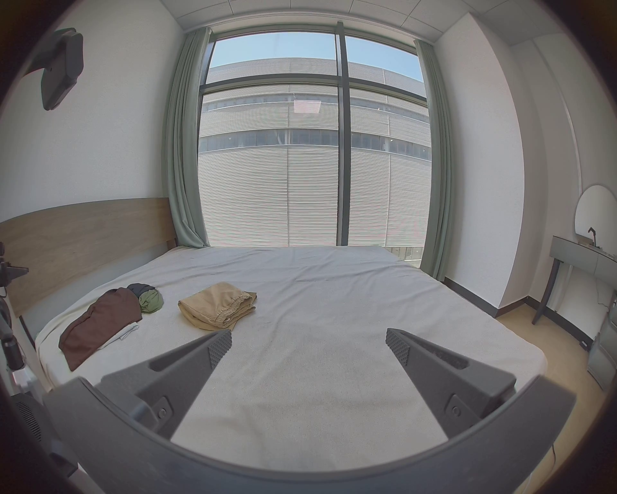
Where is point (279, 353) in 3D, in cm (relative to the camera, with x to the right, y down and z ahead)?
(-7.5, 27.7, 39.0)

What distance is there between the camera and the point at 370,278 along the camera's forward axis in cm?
84.1

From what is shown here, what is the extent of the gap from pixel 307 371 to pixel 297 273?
1.926 feet

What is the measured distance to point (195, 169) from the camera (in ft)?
3.97

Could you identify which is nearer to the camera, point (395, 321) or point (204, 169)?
point (395, 321)

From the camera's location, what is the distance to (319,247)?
4.757 feet

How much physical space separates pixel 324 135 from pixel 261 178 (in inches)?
28.59

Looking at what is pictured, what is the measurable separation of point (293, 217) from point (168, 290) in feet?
3.84

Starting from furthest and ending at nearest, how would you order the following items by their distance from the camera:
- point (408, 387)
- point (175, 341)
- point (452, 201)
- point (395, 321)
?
point (452, 201)
point (395, 321)
point (175, 341)
point (408, 387)

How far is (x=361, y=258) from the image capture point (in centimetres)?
115.6

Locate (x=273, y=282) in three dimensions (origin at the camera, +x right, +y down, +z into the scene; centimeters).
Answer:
(-16.6, 16.9, 79.5)

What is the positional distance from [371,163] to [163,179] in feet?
6.39

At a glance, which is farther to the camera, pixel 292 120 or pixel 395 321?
pixel 292 120

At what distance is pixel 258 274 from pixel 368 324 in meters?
0.61

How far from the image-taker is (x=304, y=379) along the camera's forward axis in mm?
315

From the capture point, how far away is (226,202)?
144.4 centimetres

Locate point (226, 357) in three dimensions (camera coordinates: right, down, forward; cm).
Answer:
(-21.1, 28.6, 36.1)

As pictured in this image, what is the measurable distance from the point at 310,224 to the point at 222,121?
135.4 cm

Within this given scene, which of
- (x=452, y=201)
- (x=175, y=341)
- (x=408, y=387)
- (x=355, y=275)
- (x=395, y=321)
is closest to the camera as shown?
(x=408, y=387)

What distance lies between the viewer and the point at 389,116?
130.6 centimetres

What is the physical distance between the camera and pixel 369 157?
4.551 ft

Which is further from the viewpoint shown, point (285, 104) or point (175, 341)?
point (285, 104)

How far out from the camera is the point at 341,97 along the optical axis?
1.22 meters
